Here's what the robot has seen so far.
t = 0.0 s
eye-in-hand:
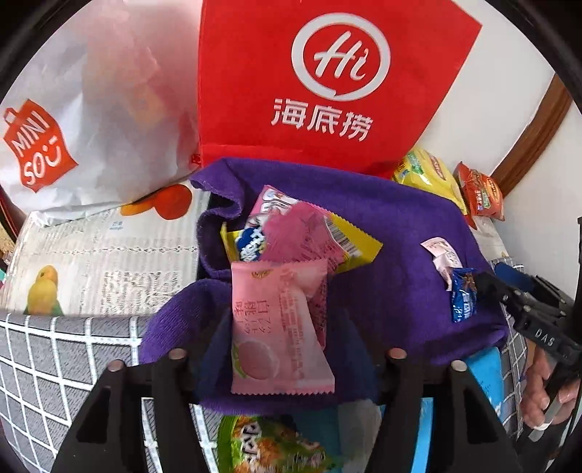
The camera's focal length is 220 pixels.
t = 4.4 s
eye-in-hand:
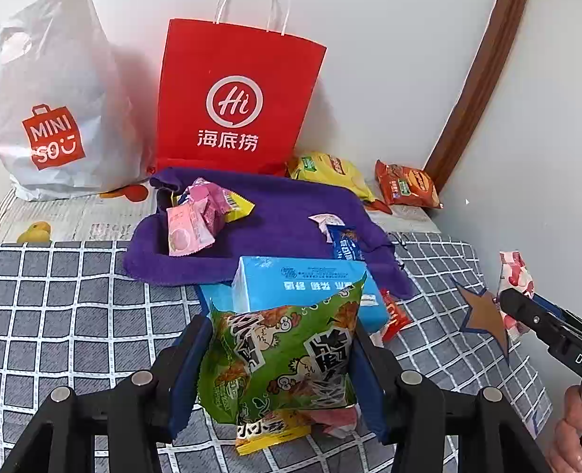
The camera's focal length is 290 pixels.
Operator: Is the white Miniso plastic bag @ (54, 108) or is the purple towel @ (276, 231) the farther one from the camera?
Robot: The purple towel.
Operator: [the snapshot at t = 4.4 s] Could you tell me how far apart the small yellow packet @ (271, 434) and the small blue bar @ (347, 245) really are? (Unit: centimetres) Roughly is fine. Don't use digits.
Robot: Twenty-eight centimetres.
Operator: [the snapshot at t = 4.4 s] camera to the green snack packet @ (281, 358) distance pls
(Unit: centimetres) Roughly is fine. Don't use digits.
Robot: Nine centimetres.
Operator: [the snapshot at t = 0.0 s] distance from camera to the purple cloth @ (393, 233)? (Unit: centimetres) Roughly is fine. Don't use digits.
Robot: Twenty-three centimetres.
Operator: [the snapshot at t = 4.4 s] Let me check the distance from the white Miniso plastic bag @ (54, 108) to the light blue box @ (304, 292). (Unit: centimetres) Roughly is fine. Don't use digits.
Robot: Thirty-eight centimetres.
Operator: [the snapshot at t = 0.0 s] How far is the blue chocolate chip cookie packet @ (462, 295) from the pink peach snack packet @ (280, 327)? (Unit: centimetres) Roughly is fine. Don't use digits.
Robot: Twenty-one centimetres.
